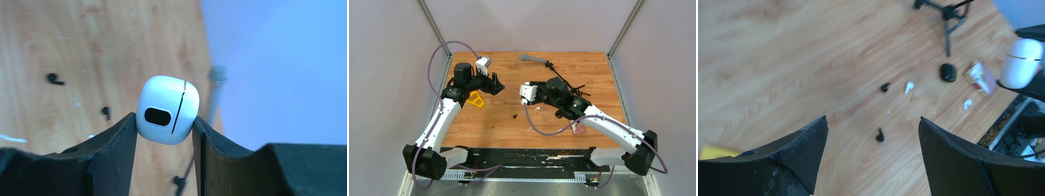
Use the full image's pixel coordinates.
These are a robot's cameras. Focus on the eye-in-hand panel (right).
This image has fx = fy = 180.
Input: How much jaw opening does the pink box at column 981, row 78 require in cm? Tell me briefly.
Output: About 9.7 centimeters.
Input: How far would I have to move to get from the pink box at column 981, row 78 to the white earbud at column 909, row 87 in a straight line in cm? Tell me briefly.
Output: I get 22.5 centimeters.
Input: I want to know how far the pink box at column 981, row 78 is from the camera. (Unit: cm) Tell me briefly.
Output: It's 50.1 centimeters away.
